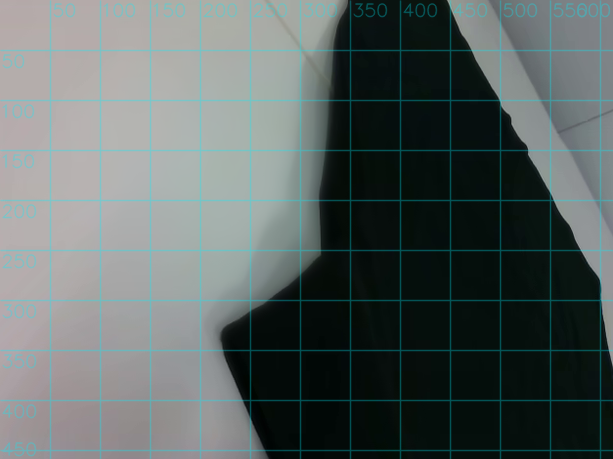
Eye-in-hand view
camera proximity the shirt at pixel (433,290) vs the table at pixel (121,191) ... The table
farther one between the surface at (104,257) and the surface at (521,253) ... The surface at (521,253)
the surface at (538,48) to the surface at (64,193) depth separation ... 73.9 cm
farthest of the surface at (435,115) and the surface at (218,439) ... The surface at (435,115)
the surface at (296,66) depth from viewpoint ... 30.0 cm
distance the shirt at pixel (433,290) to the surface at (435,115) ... 16.8 cm
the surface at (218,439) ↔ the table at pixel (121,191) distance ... 7.9 cm
